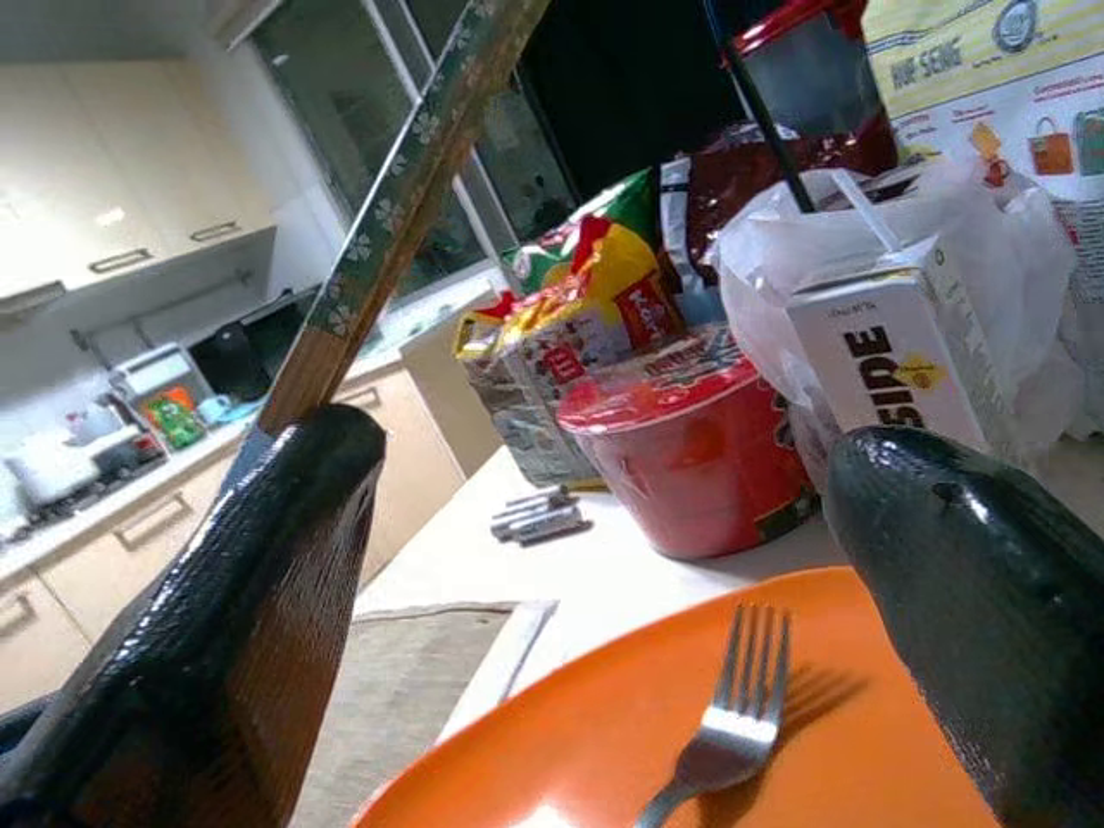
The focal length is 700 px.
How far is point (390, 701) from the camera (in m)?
0.333
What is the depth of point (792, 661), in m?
0.222
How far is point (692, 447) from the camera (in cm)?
29.8
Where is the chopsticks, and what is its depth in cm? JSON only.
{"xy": [407, 199], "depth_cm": 10.2}
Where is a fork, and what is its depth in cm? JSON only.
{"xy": [735, 716], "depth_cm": 21.1}
